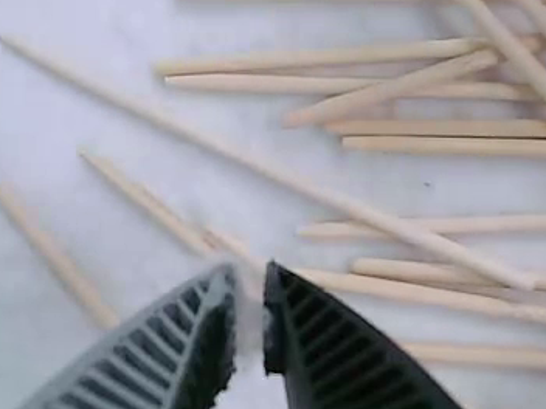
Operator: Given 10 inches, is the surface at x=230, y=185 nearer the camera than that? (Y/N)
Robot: Y.
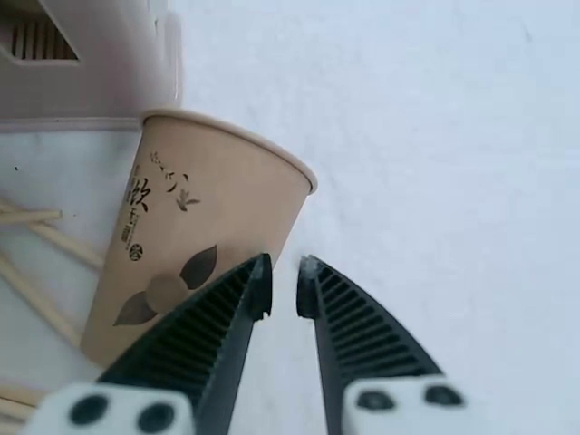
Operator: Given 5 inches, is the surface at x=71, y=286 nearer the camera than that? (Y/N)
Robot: N.
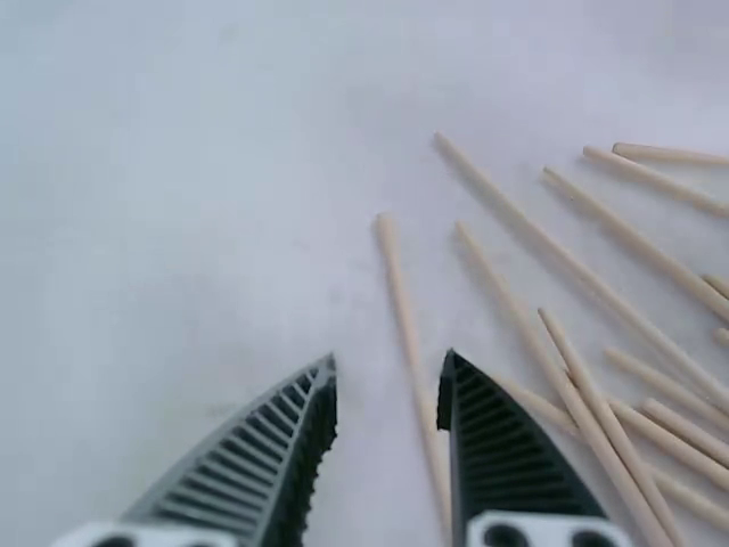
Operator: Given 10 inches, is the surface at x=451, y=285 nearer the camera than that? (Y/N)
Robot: Y.
